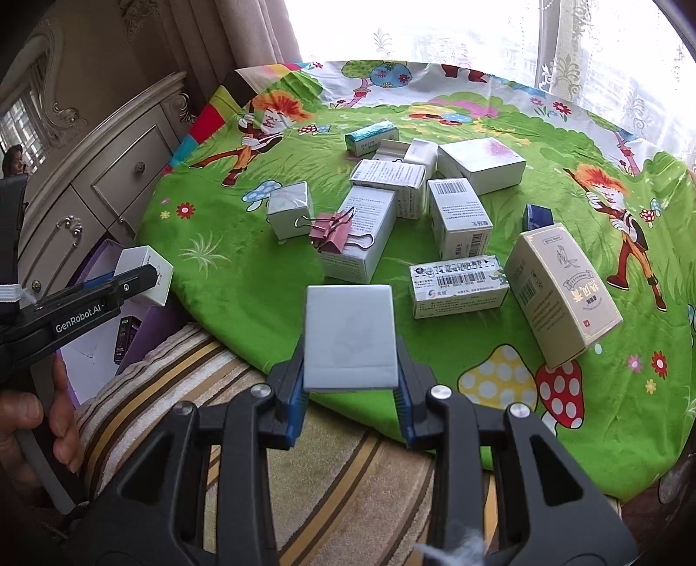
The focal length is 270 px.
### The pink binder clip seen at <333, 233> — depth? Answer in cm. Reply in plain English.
In this image, the depth of the pink binder clip seen at <333, 233> is roughly 19 centimetres.

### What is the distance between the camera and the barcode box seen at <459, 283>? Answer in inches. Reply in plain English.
From the lens, the barcode box seen at <459, 283> is about 7 inches away.

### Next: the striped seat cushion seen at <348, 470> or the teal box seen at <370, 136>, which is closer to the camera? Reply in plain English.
Comparing how far the striped seat cushion seen at <348, 470> and the teal box seen at <370, 136> are from the camera, the nearer is the striped seat cushion.

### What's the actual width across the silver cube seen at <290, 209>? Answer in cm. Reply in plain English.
Side to side, the width of the silver cube seen at <290, 209> is about 4 centimetres.

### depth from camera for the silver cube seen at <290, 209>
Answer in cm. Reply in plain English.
The distance between the lens and the silver cube seen at <290, 209> is 24 centimetres.

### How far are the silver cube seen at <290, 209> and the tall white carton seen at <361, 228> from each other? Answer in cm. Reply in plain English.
Going straight from the silver cube seen at <290, 209> to the tall white carton seen at <361, 228> covers 7 centimetres.

